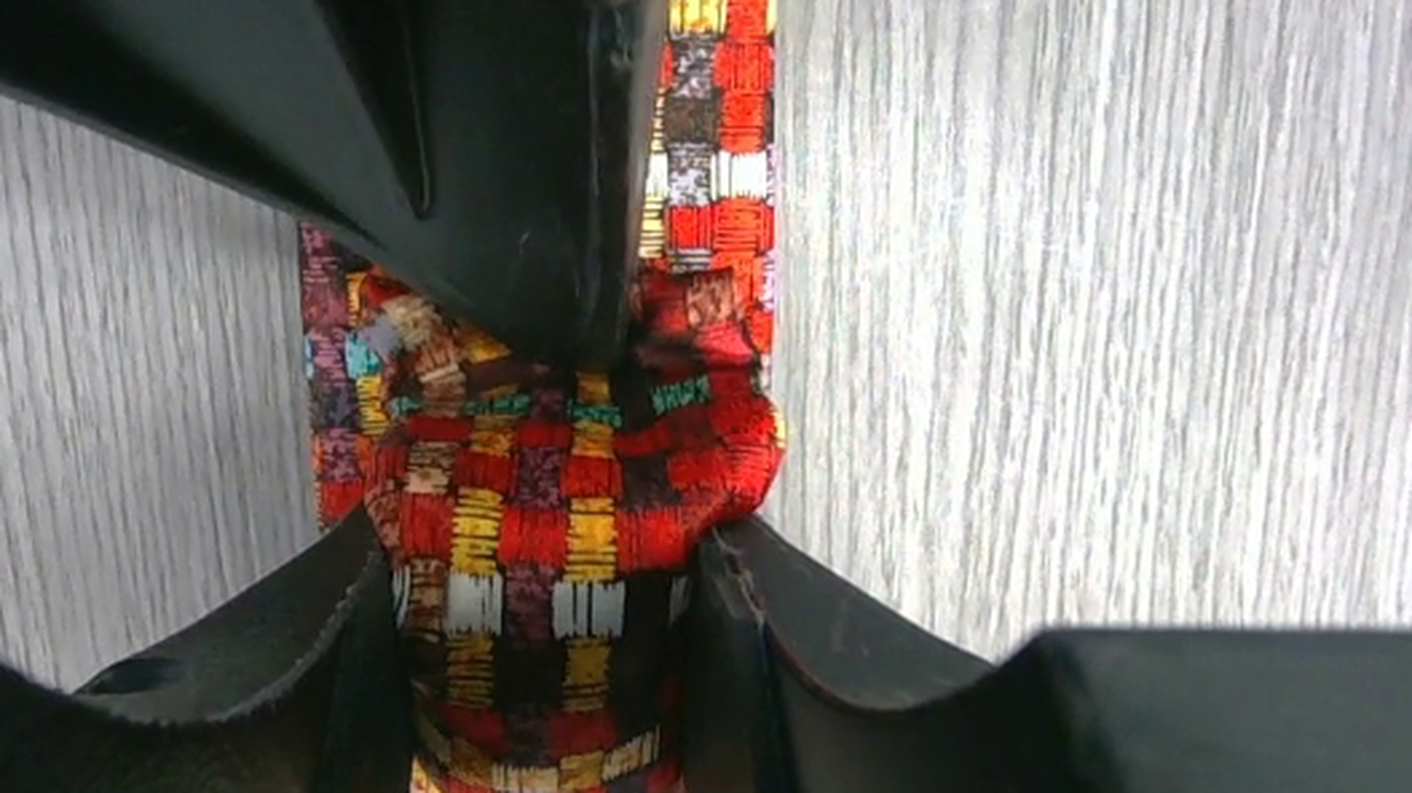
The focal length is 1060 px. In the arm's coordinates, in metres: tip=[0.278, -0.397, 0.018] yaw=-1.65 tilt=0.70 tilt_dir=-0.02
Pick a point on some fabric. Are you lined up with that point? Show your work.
Fabric: at (542, 499)
Where the gripper would land if lowered straight down: (560, 474)
Offset right in the image ~ 0.000 m
Offset up in the image ~ 0.009 m (measured in the arm's xy plane; from this camera angle, the point appears below the landing spot)
Image right, in the arm's axes = (cos(yaw), sin(yaw)) = (cos(-1.65), sin(-1.65)) = (-0.079, -0.997)
Image up, in the arm's axes = (-sin(yaw), cos(yaw)) = (0.997, -0.079)
Move = offset right * image right + offset up * image up = 0.000 * (-0.079, -0.997) + 0.009 * (0.997, -0.079) = (0.009, -0.001) m
New position = tip + move = (0.278, -0.397) + (0.009, -0.001) = (0.287, -0.398) m
Length of the move = sqrt(0.009**2 + (-0.001)**2) = 0.009 m
Lined up (within 0.02 m)? 0.009 < 0.02, so yes
